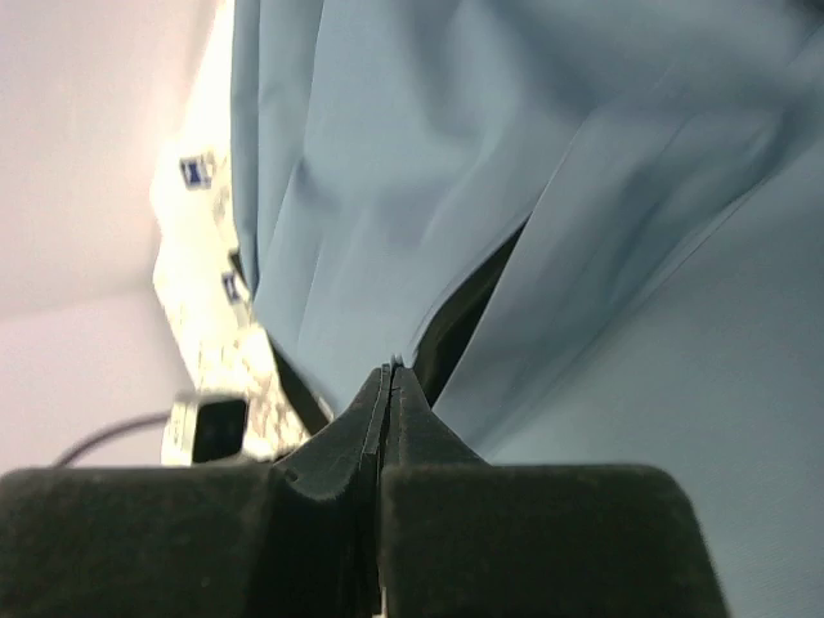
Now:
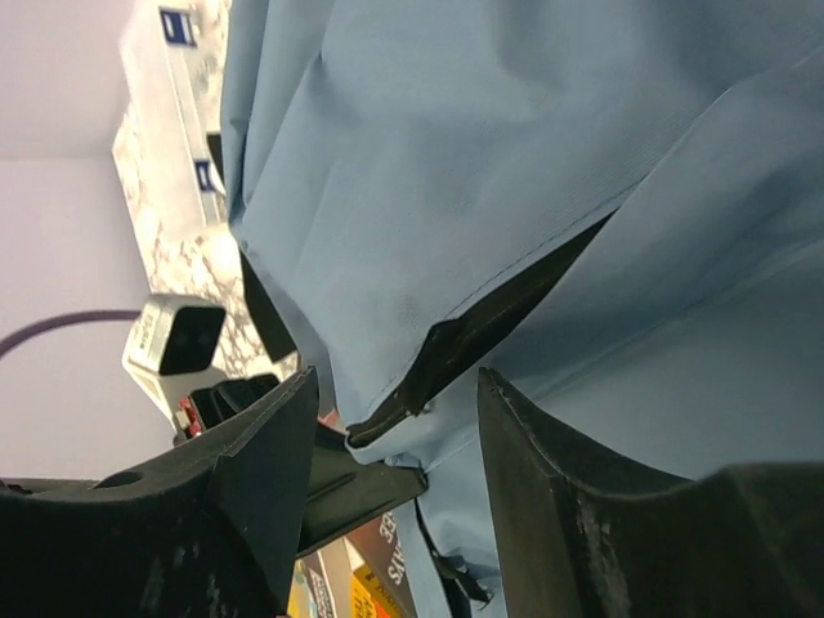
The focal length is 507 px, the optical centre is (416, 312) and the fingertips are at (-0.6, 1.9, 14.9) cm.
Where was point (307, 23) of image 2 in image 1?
[289, 138]
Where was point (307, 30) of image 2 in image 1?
[290, 142]
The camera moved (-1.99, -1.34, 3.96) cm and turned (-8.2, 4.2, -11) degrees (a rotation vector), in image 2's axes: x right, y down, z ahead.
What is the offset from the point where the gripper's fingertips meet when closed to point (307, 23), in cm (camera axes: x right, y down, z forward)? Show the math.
In image 1: (289, 138)
Lens distortion: small
With the camera's turn undone = (289, 138) rotated by (8.2, -4.2, 11) degrees = (285, 21)
Parallax in x = 285 - 307 = -22 px
Pixels from centre = 285 - 416 = -131 px
Depth = (focal length · move right - pixels from centre · move ahead) / parallax = (507 · (-1.99) - (-131) · 3.96) / (-22) = (-1008.93 - (-518.76)) / (-22) = -490.17 / (-22) = 22.3 cm
Right of the camera ≈ -4.9 cm
Down from the camera ≈ -12.9 cm
Offset = (right, down, depth) - fingertips = (-4.9, -12.9, 22.3) - (-0.6, 1.9, 14.9) = (-4.3, -14.8, 7.4) cm
Would the fingertips close on that exact spot? no
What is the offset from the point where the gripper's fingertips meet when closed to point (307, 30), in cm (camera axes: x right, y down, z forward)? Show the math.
In image 1: (290, 142)
Lens distortion: small
With the camera's turn undone = (290, 142) rotated by (8.2, -4.2, 11) degrees = (286, 25)
Parallax in x = 286 - 307 = -21 px
Pixels from centre = 286 - 416 = -130 px
Depth = (focal length · move right - pixels from centre · move ahead) / parallax = (507 · (-1.99) - (-130) · 3.96) / (-21) = (-1008.93 - (-514.8)) / (-21) = -494.13 / (-21) = 23.5 cm
Right of the camera ≈ -5.1 cm
Down from the camera ≈ -13.2 cm
Offset = (right, down, depth) - fingertips = (-5.1, -13.2, 23.5) - (-0.6, 1.9, 14.9) = (-4.5, -15.1, 8.6) cm
Would the fingertips close on that exact spot? no
